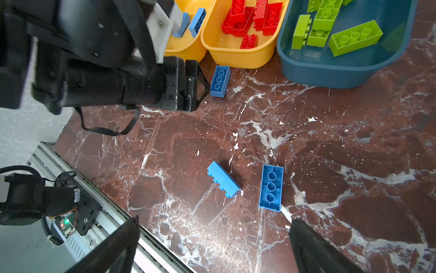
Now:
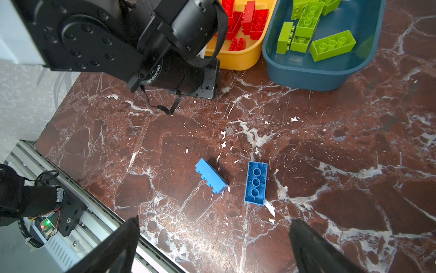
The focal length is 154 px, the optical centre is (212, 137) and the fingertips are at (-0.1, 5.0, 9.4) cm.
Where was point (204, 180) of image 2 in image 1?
[216, 183]
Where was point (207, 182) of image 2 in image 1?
[219, 185]
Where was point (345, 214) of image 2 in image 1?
[371, 223]
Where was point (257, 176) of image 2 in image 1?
[272, 180]
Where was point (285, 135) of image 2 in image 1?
[301, 136]
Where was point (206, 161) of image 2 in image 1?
[217, 164]
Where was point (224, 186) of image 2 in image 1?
[237, 190]
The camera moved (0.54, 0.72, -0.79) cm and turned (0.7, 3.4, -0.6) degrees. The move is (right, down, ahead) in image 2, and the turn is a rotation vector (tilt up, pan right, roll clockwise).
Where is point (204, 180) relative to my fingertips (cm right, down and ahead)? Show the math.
In image 1: (216, 183)
Lens distortion: small
Corrected for the turn = (216, 183) rotated by (-0.7, -3.4, 0.6) degrees = (206, 185)
Disparity in y = 185 − 180 = 5 px, too small to triangulate
Depth ≈ 30.6 cm
Right of the camera ≈ -1.6 cm
Down from the camera ≈ 8.0 cm
Offset = (right, down, depth) − fingertips = (-1.6, 8.0, 30.6) − (-0.1, 5.0, 9.4) = (-1.5, 3.0, 21.2) cm
Between the fingers? no
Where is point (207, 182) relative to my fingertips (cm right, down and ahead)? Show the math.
In image 1: (219, 185)
Lens distortion: small
Corrected for the turn = (219, 185) rotated by (-0.7, -3.4, 0.6) degrees = (209, 187)
Disparity in y = 187 − 182 = 5 px, too small to triangulate
Depth ≈ 27.6 cm
Right of the camera ≈ -0.9 cm
Down from the camera ≈ 7.5 cm
Offset = (right, down, depth) − fingertips = (-0.9, 7.5, 27.6) − (-0.1, 5.0, 9.4) = (-0.8, 2.5, 18.2) cm
Between the fingers? no
